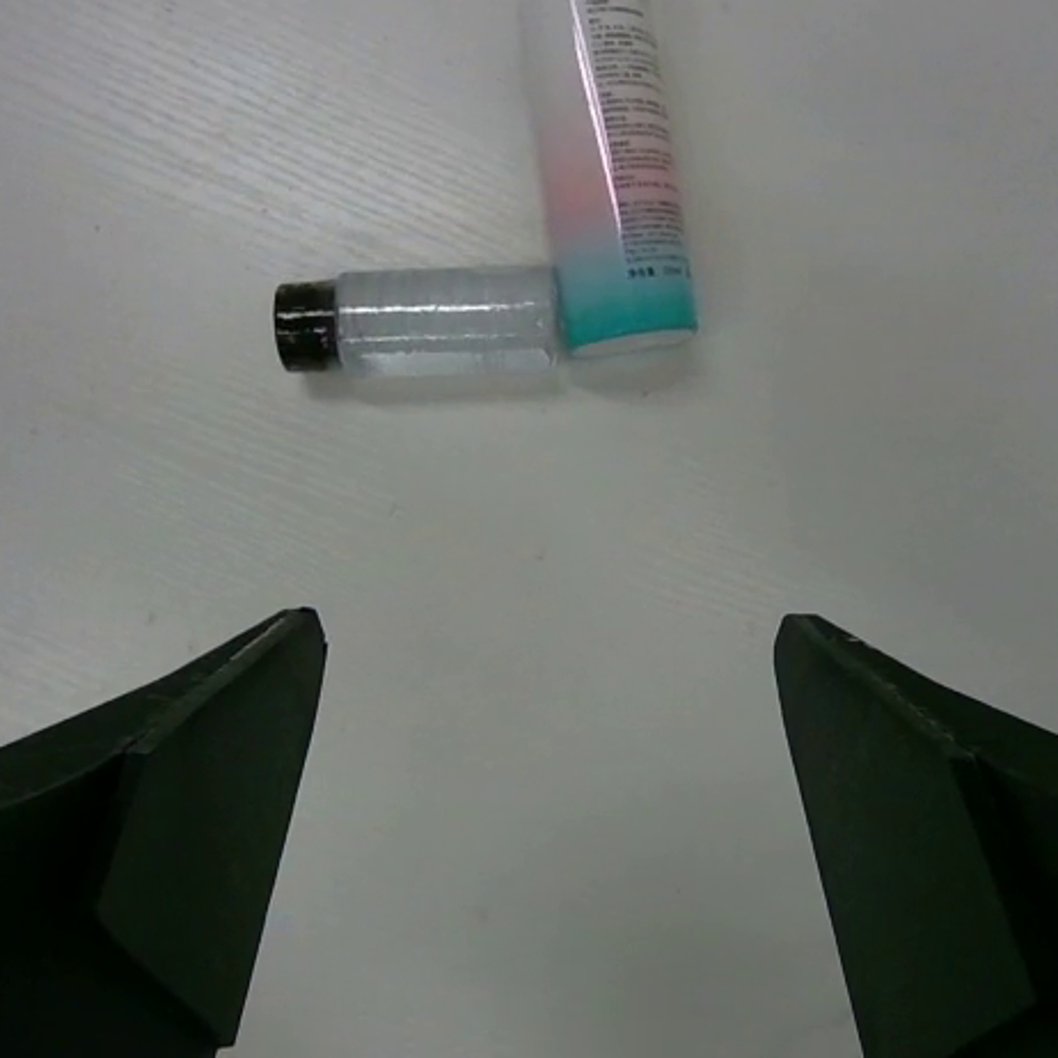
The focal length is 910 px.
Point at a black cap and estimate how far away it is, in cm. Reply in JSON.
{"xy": [305, 314], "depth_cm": 28.3}
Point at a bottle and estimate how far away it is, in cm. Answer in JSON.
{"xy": [589, 49], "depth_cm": 27.4}
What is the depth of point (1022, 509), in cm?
32.3
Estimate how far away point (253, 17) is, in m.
0.311
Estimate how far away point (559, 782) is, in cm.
31.9
